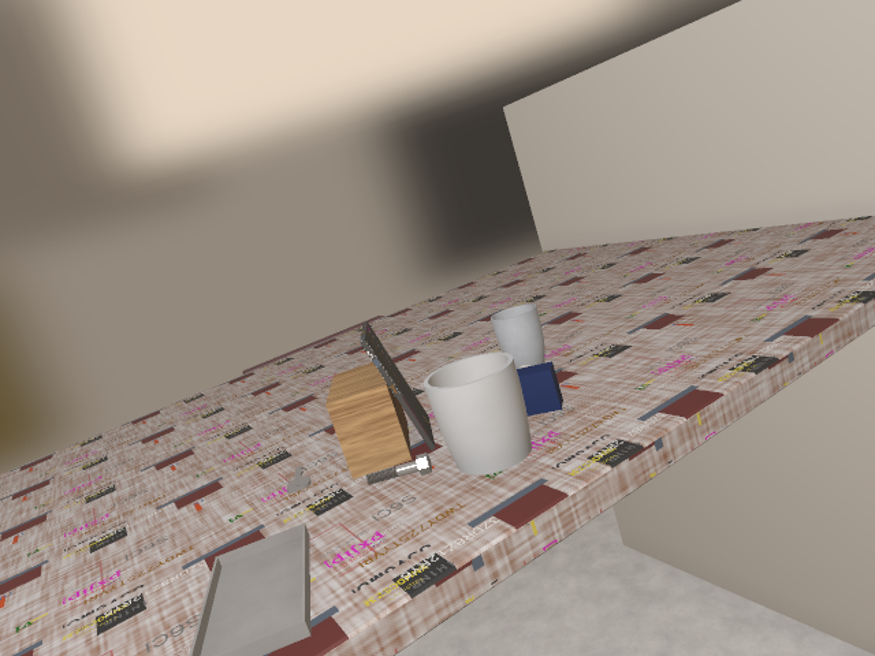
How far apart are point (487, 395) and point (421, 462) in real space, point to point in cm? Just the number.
10
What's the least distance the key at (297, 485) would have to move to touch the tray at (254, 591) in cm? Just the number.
10
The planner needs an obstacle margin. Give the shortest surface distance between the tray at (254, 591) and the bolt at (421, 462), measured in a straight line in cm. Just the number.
7
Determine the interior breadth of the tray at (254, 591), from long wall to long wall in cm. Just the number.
7
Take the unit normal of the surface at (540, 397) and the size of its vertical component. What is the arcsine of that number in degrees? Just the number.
0
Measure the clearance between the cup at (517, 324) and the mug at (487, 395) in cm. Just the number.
13
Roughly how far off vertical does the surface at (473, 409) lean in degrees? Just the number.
2
